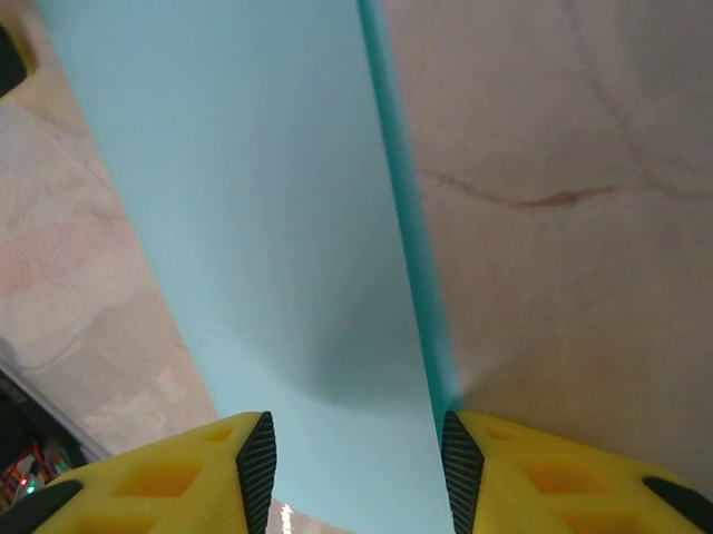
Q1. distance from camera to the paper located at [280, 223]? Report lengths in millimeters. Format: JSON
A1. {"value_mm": 95}

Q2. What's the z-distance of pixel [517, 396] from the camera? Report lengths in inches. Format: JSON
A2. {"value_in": 3.2}

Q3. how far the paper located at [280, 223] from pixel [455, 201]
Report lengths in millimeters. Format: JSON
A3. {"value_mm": 41}

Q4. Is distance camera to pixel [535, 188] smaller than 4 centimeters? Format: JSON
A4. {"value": false}

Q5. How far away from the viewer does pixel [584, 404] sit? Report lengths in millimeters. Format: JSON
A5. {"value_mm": 73}

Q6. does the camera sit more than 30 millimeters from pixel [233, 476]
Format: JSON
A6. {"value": true}

